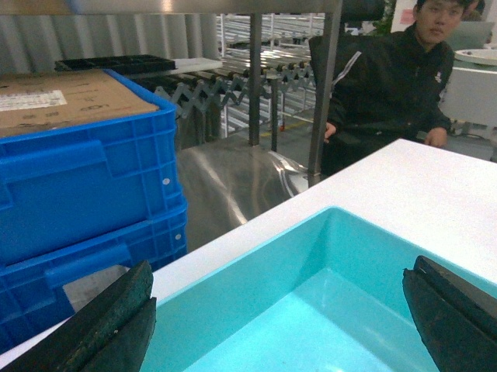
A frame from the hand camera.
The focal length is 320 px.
[request] For alignment with the big dark blue plastic crates seen at column 86, row 187, is a left correction of the hand required? (Y/N)
[reply] Y
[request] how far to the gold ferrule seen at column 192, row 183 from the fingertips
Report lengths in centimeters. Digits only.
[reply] Not in frame
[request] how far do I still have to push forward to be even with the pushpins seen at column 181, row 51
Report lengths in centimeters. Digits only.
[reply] Not found
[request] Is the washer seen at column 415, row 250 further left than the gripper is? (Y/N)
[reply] No washer in this image
